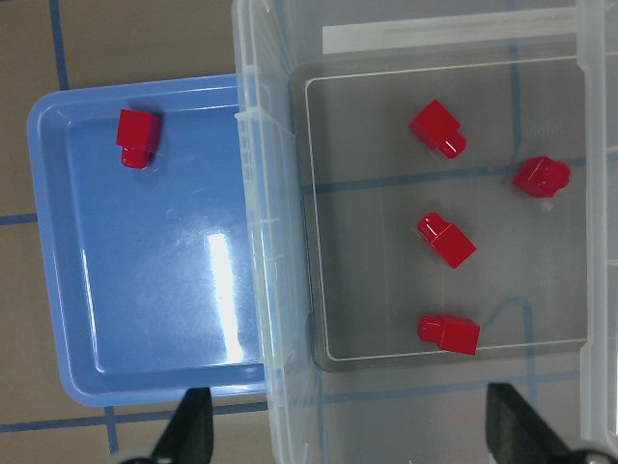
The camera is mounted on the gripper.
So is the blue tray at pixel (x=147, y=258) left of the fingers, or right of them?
Left
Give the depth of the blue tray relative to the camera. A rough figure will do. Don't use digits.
Fifty centimetres
